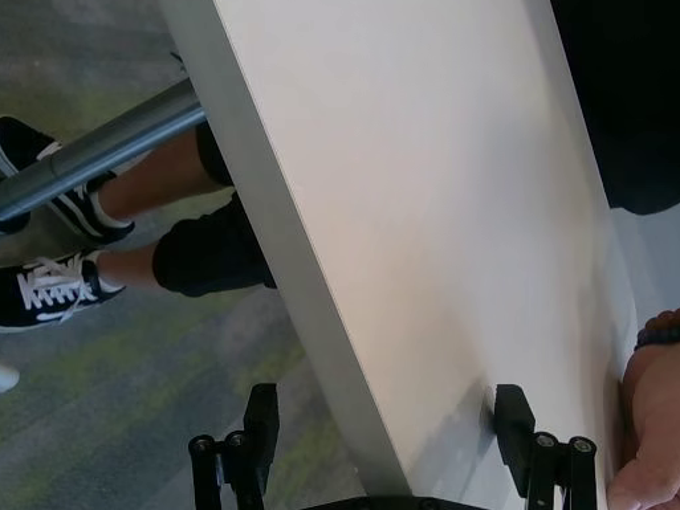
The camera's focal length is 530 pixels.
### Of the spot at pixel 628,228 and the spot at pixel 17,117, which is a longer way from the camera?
spot at pixel 628,228

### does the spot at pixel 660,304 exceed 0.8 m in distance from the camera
Yes

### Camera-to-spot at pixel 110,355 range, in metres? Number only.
0.880

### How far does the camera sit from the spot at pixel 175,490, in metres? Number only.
0.905

